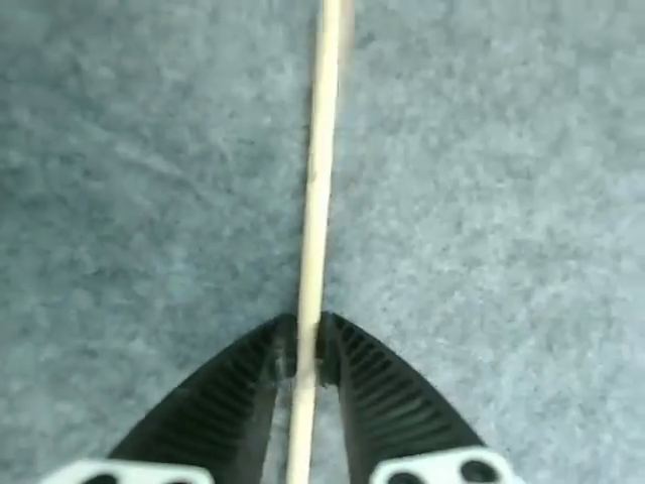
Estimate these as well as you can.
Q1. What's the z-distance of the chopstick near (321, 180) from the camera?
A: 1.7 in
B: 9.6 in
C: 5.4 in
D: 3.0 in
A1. C

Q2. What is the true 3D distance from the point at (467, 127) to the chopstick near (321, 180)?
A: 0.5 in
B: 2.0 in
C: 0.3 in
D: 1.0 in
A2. B

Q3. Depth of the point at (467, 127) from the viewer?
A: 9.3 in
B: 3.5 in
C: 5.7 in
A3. C

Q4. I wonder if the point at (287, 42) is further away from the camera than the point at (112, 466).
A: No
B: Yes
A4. B

